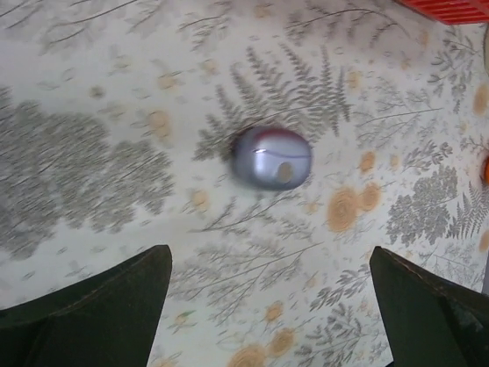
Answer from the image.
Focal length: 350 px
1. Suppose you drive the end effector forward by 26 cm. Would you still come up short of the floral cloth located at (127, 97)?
no
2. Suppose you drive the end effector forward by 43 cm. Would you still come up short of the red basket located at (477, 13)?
no
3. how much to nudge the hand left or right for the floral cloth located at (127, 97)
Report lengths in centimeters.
left: 8.7
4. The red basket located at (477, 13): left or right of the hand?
right
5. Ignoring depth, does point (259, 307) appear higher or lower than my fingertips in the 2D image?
lower
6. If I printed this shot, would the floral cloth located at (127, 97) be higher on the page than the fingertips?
yes
